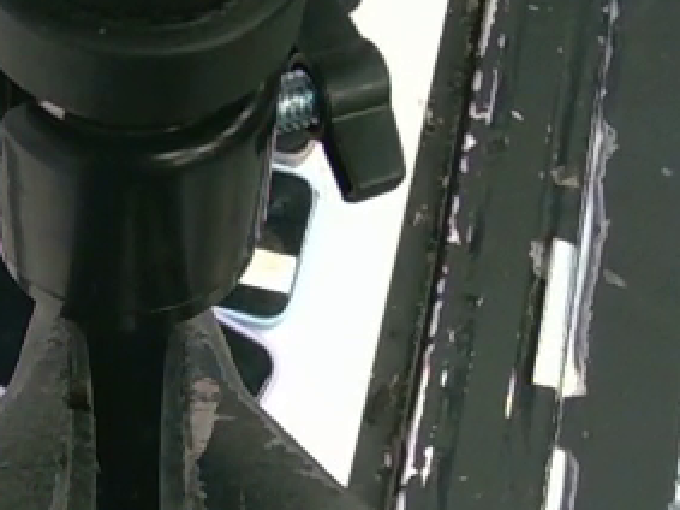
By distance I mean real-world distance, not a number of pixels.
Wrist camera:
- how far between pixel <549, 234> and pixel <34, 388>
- 420 mm
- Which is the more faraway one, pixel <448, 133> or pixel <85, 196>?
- pixel <448, 133>
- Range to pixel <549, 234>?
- 505 mm
